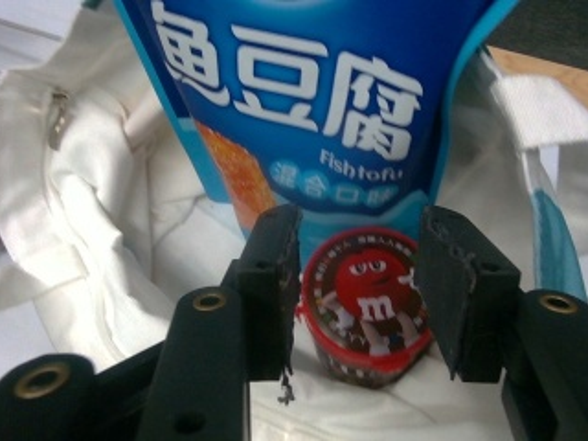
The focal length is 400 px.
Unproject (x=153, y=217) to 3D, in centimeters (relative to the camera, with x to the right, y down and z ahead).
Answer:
(-9.8, -0.2, 28.8)

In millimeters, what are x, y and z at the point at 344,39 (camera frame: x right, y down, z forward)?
(17, -60, 132)

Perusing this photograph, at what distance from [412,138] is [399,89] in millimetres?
20

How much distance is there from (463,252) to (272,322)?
0.040 metres

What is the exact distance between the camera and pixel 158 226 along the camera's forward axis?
0.288 meters

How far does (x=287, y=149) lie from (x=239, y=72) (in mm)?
36

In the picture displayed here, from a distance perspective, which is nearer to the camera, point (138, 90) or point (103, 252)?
point (103, 252)

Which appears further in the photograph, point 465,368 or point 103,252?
point 103,252

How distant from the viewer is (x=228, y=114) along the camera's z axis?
6.91 inches

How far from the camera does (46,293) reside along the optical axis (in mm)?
215

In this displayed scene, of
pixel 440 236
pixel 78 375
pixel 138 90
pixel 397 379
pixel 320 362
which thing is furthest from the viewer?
pixel 138 90

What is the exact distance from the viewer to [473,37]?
4.72 inches

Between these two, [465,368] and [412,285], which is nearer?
[465,368]

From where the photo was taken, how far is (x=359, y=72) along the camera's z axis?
13.7 cm

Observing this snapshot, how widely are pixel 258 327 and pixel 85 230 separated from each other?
19.1 centimetres

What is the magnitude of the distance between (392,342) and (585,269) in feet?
0.562

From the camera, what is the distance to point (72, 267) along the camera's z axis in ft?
0.731

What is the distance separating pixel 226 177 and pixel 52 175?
0.117 m

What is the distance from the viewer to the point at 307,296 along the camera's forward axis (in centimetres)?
17.9

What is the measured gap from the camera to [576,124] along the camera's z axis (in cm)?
12.1

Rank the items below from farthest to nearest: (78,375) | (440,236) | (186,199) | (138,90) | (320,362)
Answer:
(186,199) > (138,90) > (320,362) > (440,236) > (78,375)

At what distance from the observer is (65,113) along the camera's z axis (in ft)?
0.825

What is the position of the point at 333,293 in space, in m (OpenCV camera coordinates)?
(0.018, 0.032, 0.176)
